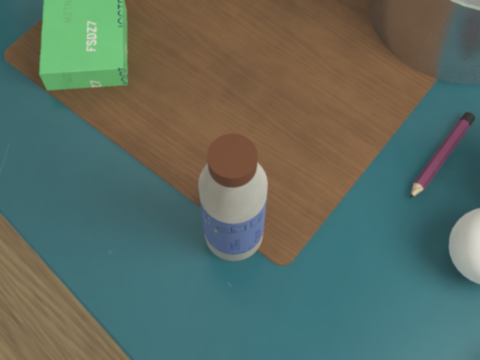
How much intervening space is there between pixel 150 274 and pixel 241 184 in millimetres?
141

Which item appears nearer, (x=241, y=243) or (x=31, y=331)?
(x=241, y=243)

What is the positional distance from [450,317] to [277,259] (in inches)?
5.25

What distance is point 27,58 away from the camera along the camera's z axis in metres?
0.57

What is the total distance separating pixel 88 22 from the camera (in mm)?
555

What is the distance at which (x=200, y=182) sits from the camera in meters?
0.41

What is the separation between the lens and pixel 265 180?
0.41 m

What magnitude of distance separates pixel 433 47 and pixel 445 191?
0.389ft

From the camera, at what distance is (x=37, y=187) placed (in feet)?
1.70

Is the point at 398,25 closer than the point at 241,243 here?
No

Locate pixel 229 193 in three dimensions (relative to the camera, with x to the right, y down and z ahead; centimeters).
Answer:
(-0.6, 0.8, 39.5)

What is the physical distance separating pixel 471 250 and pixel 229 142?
0.631 ft

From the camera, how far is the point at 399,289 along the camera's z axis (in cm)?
48.4

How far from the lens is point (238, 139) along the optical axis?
1.270ft

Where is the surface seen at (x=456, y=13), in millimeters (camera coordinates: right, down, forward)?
(163, -125, 486)

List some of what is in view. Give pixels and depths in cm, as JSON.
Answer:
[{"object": "pencil", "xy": [442, 153], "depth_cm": 52.3}, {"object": "bottle", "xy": [233, 197], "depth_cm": 39.7}]

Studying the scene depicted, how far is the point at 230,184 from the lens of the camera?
38.4cm

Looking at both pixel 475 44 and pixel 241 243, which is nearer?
pixel 241 243
